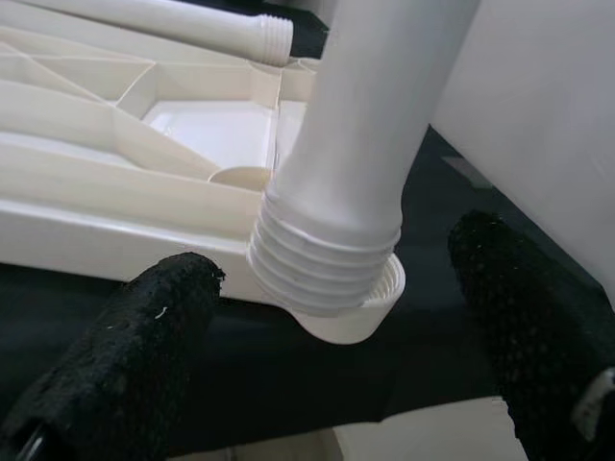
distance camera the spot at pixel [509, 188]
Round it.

about 16 in

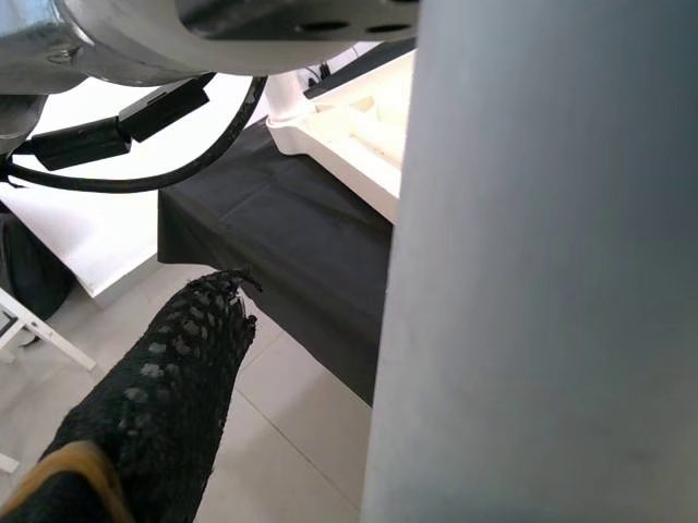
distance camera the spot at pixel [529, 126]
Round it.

about 2 in

